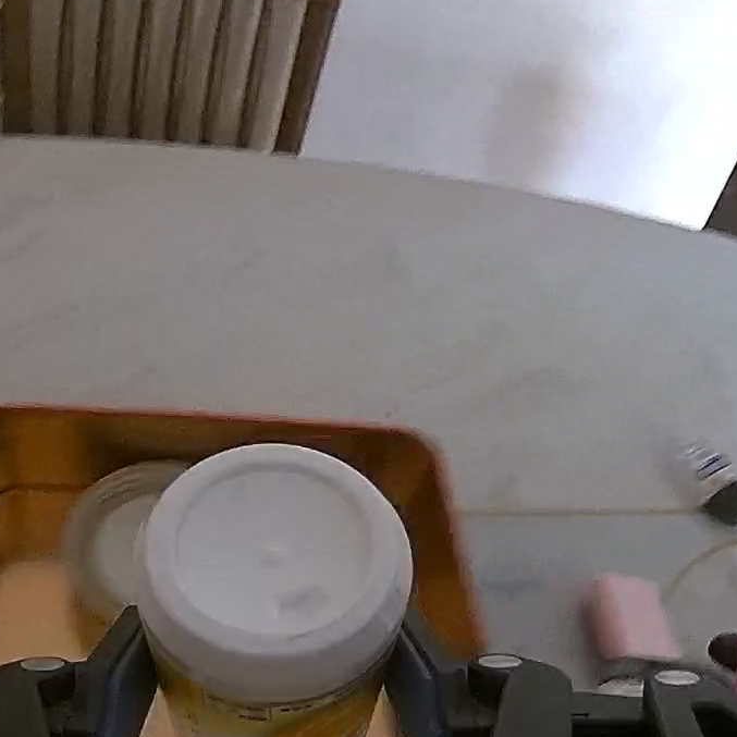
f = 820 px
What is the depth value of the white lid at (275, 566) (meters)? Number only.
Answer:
0.12
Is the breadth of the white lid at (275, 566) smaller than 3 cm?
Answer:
No.
